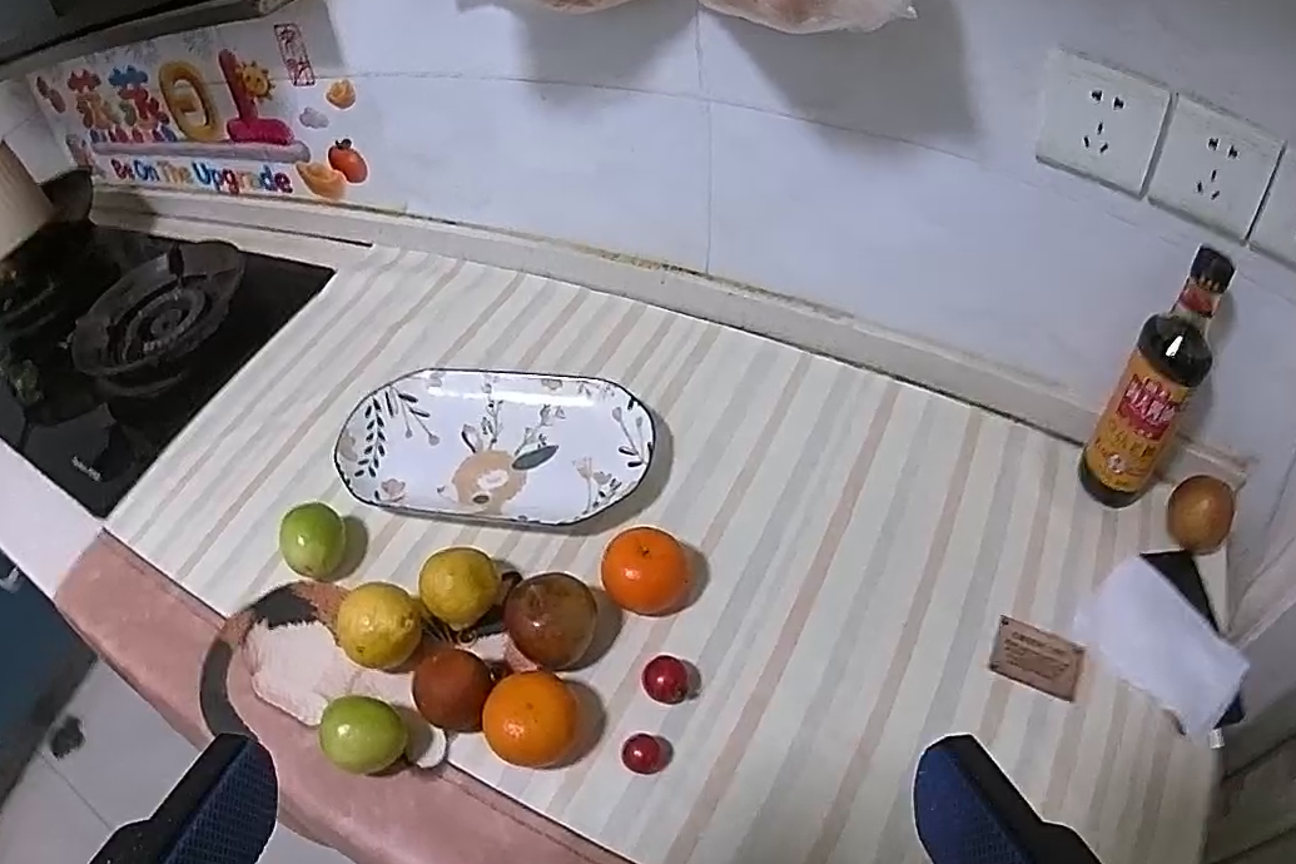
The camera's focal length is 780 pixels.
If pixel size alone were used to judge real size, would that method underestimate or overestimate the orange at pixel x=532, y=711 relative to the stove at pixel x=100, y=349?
Overestimate.
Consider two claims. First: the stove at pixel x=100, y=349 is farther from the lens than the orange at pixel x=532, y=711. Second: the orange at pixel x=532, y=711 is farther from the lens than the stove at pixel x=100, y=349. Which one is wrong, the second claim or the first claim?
The second claim.
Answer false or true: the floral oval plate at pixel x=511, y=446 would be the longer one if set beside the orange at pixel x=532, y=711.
True.
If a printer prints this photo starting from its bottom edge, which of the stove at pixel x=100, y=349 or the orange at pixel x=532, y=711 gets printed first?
The orange.
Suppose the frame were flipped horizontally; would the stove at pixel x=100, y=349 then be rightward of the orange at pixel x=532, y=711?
Yes.
